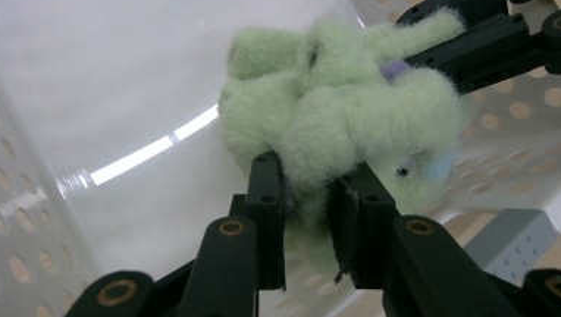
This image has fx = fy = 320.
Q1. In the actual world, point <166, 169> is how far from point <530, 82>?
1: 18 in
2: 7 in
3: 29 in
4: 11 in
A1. 2

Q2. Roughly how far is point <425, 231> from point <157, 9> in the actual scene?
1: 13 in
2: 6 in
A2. 2

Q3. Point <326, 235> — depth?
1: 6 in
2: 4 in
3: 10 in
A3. 2

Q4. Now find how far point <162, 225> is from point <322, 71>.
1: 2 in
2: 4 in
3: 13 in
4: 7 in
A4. 2

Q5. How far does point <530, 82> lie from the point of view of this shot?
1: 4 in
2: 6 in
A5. 2

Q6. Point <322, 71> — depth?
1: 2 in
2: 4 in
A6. 2

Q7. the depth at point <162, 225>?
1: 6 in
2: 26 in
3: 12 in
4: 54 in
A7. 1

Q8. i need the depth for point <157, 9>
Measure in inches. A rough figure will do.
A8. 6 in.

